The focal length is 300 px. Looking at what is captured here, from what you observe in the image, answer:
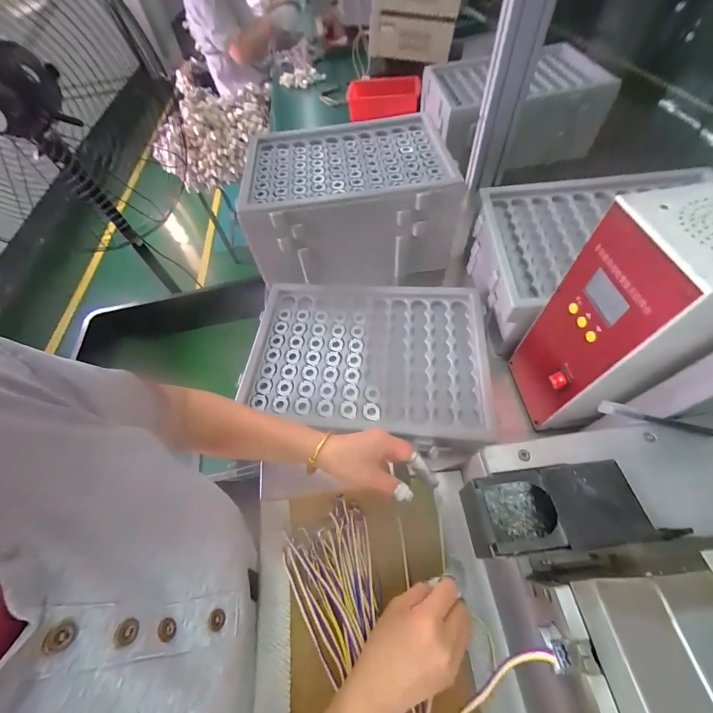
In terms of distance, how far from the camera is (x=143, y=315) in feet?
2.879

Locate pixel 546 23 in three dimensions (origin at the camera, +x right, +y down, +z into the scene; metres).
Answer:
(0.386, -0.676, 0.615)

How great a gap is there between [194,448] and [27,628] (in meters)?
0.230

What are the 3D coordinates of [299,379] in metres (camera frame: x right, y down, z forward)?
(-0.094, 0.039, 0.502)

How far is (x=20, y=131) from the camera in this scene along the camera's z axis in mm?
730

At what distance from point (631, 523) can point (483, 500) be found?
0.316 ft

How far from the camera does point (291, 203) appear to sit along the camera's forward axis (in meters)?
0.519

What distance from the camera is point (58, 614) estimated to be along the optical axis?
155mm

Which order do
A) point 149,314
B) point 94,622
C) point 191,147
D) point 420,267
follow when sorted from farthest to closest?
1. point 191,147
2. point 149,314
3. point 420,267
4. point 94,622

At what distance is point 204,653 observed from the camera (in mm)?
195

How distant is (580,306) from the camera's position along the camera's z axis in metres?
0.337

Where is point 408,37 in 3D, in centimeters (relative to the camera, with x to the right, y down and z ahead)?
(17.7, -109.3, 104.1)

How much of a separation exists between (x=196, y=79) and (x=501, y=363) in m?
2.757

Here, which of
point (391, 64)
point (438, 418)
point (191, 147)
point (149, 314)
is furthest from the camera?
point (191, 147)

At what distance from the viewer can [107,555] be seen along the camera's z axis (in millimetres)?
182

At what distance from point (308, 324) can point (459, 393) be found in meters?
0.286

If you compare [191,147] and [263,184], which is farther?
[191,147]

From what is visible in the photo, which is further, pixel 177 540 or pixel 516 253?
pixel 516 253

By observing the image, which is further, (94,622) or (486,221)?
(486,221)

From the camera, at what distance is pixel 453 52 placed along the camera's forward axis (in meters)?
1.700

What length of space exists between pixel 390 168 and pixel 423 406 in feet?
1.476

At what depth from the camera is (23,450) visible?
0.580 ft

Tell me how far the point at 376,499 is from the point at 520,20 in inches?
36.74
